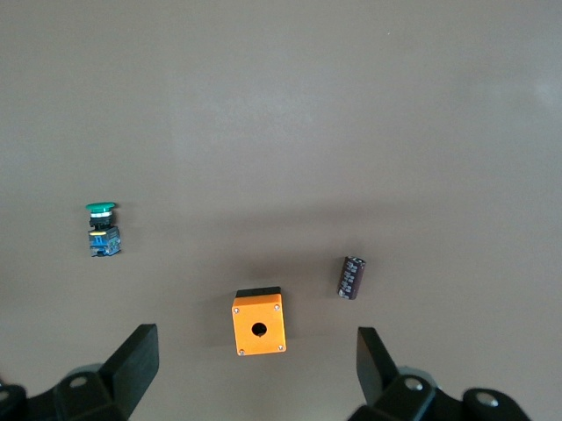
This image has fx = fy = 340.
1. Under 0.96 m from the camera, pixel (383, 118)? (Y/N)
Y
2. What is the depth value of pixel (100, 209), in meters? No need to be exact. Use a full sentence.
Pixel (100, 209) is at a depth of 0.49 m.
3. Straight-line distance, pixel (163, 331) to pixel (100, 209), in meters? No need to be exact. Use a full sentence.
In the real scene, pixel (163, 331) and pixel (100, 209) are separated by 0.22 m, point to point.
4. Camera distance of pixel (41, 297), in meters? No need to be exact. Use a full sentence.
The range from the camera to pixel (41, 297) is 0.54 m.
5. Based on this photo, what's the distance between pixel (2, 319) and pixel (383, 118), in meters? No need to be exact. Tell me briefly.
Straight-line distance, pixel (2, 319) to pixel (383, 118): 0.68 m.
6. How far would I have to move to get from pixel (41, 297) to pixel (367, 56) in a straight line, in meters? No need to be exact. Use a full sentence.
Between pixel (41, 297) and pixel (367, 56), the distance is 0.63 m.
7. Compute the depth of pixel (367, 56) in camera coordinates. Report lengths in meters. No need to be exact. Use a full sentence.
The depth of pixel (367, 56) is 0.49 m.
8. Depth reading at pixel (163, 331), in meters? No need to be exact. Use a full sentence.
From the look of it, pixel (163, 331) is 0.55 m from the camera.
